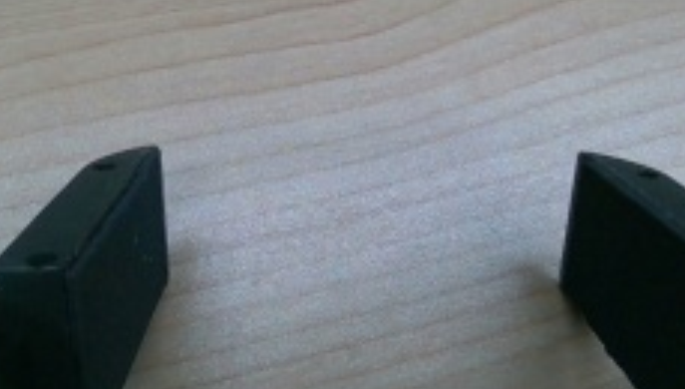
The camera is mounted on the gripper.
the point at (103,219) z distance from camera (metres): 0.072
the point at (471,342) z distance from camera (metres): 0.108
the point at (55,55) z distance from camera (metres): 0.126
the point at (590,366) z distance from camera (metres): 0.107
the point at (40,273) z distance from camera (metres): 0.062
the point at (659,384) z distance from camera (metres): 0.079
